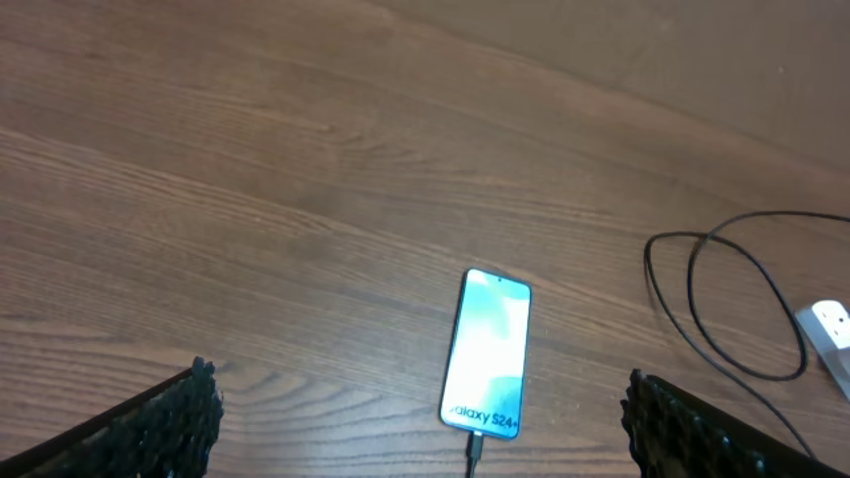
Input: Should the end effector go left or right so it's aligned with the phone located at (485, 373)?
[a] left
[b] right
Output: b
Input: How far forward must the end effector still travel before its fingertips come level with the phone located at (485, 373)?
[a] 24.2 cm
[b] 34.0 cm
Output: a
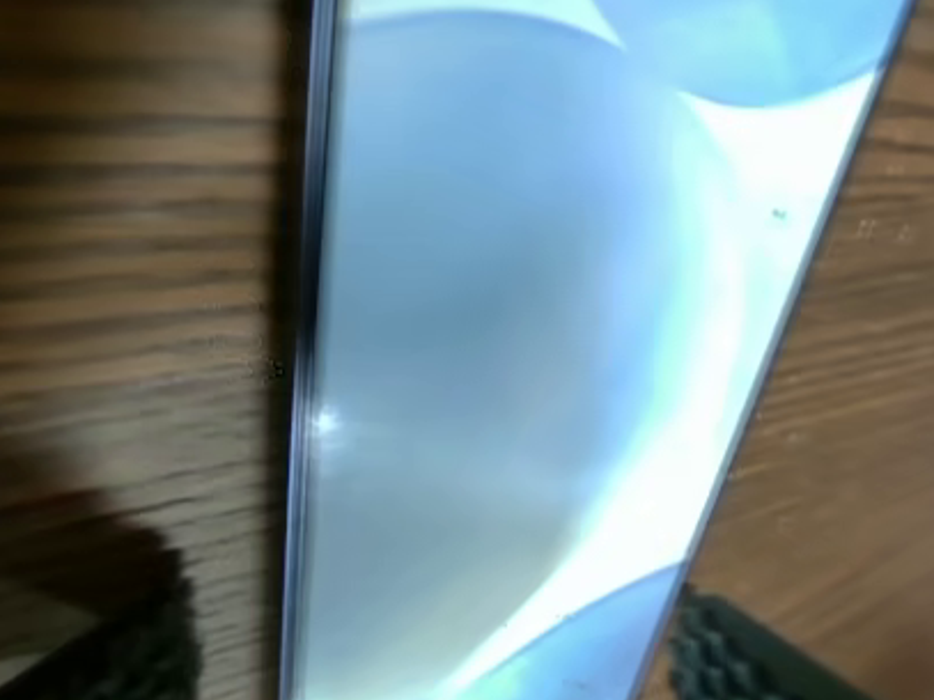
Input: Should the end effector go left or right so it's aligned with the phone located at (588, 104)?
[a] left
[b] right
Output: b
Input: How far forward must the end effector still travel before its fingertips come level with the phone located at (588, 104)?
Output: 0.8 cm
